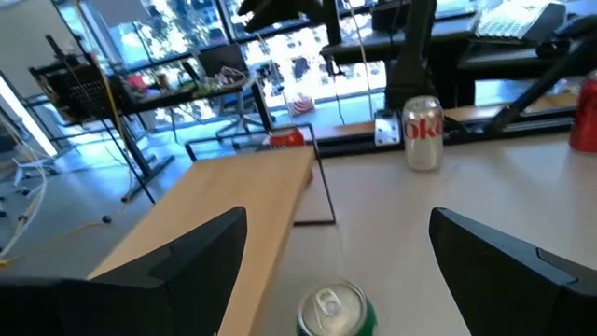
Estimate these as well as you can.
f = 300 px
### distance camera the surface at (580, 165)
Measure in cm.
roughly 46.5 centimetres

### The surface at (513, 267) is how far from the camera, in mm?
roughly 66 millimetres

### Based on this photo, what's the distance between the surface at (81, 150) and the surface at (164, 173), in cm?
roughly 182.5 centimetres

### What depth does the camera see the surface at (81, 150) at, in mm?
roughly 3891 millimetres

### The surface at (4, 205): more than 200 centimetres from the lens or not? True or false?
true

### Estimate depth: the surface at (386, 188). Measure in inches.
roughly 21.1 inches

